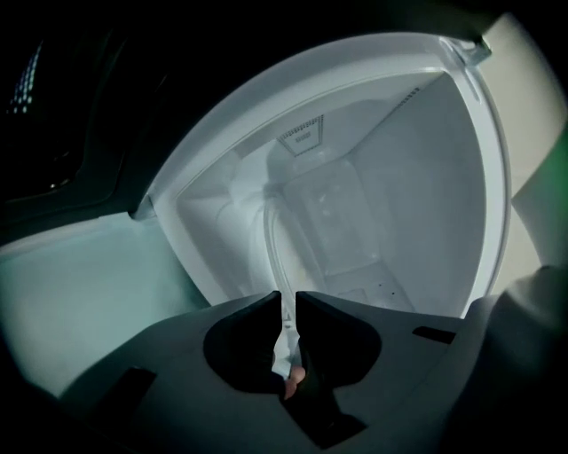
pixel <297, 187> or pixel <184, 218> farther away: pixel <297, 187>
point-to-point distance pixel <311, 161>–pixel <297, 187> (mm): 72
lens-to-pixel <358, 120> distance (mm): 105
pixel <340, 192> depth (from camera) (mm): 293
